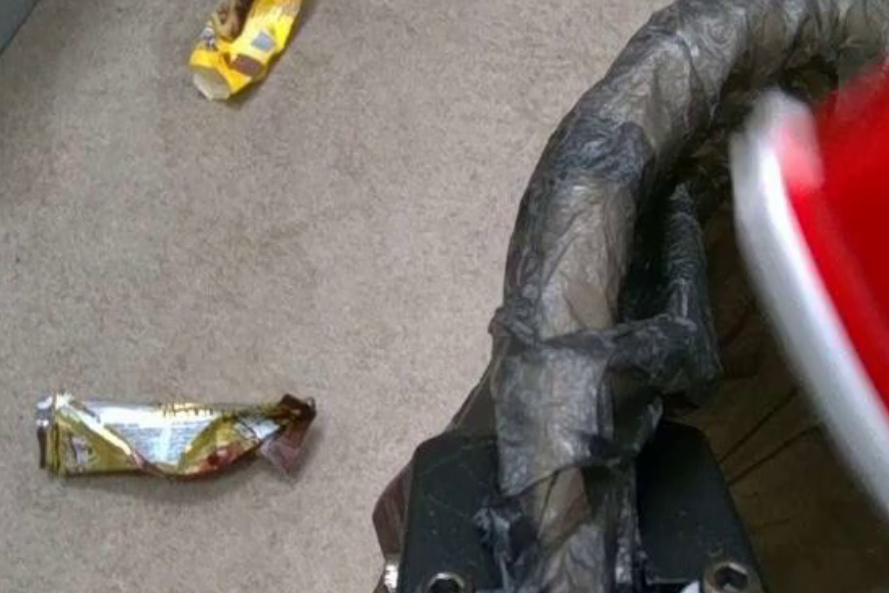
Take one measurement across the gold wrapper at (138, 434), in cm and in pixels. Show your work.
Real size ≈ 18.1 cm
Endpoints: (38, 434), (304, 436)
Size in the image = √((304 - 38)² + (436 - 434)²) = 266 px
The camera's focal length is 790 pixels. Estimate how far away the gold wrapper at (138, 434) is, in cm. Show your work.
Depth = focal length · real size / size in the image = 790 · 18.1 / 266 = 53.8 cm
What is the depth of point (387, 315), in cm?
66.4
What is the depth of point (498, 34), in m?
0.901
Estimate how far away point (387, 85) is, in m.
0.829
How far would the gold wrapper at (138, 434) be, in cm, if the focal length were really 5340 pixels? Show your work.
Depth = focal length · real size / size in the image = 5340 · 18.1 / 266 = 363.4 cm
